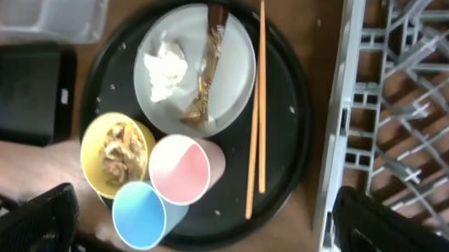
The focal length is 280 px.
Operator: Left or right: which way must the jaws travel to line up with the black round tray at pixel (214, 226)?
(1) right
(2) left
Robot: (1)
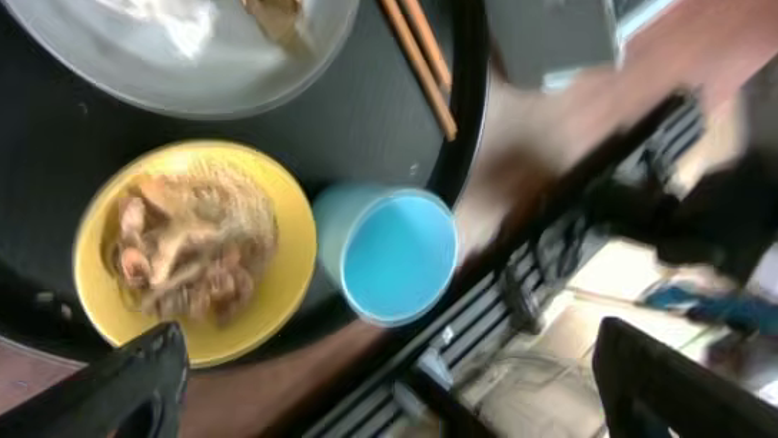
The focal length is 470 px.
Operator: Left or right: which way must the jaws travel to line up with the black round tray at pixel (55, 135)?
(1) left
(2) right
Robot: (1)
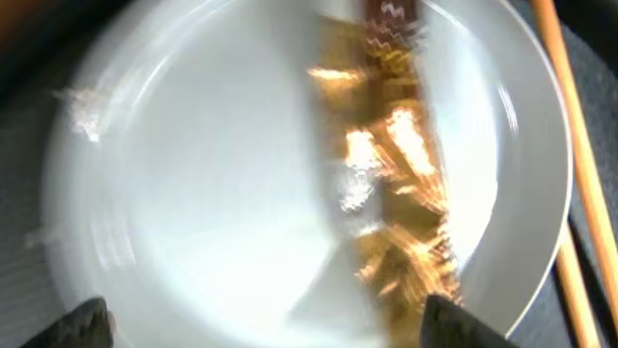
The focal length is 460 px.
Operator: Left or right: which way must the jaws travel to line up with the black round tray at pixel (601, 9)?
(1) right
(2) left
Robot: (1)
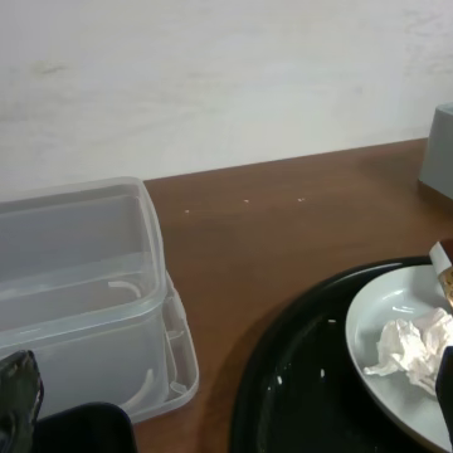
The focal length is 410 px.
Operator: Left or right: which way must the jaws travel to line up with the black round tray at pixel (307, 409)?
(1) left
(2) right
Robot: (2)
